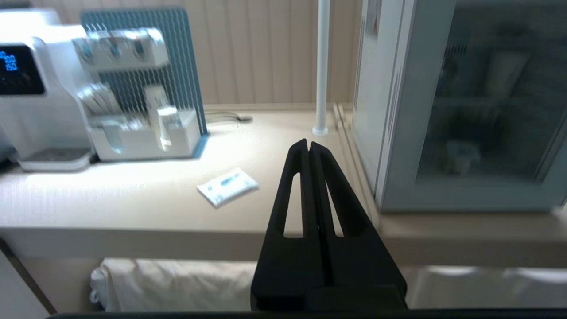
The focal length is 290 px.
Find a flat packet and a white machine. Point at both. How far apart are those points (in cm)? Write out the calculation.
Flat packet: pixel (228, 186), depth ≈ 72.1 cm
White machine: pixel (40, 88), depth ≈ 73.7 cm
Offset in the image plane ≈ 54.5 cm
Depth offset = 73.7 - 72.1 = 1.6 cm
Total distance = √(offset in the image plane² + depth offset²) = √(54.5² + 1.6²) = 54.5 cm
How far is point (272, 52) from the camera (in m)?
1.079
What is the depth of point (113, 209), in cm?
66.6
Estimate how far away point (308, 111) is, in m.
1.158
